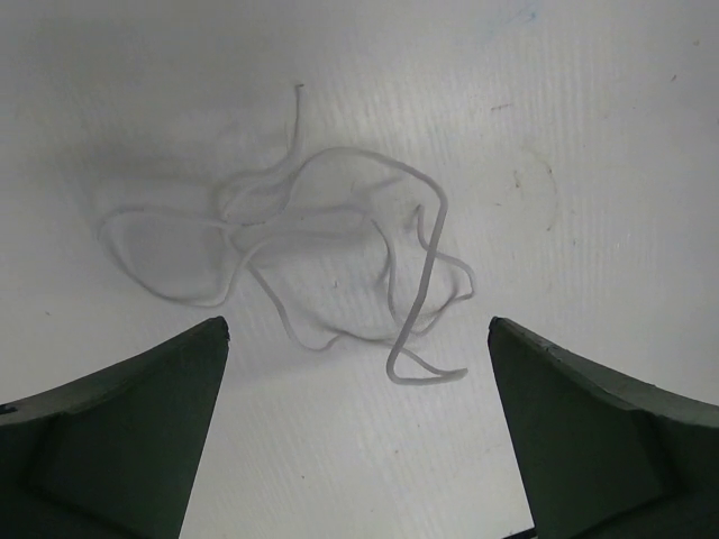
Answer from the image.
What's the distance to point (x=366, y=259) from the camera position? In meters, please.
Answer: ~0.206 m
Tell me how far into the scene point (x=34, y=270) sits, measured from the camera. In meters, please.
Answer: ~0.182 m
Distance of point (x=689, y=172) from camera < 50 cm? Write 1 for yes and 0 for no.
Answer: 1
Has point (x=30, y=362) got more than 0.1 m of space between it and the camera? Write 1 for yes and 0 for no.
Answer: 1
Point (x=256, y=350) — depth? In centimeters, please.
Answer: ~21.2 cm
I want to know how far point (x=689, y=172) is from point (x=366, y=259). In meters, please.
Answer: ~0.170 m
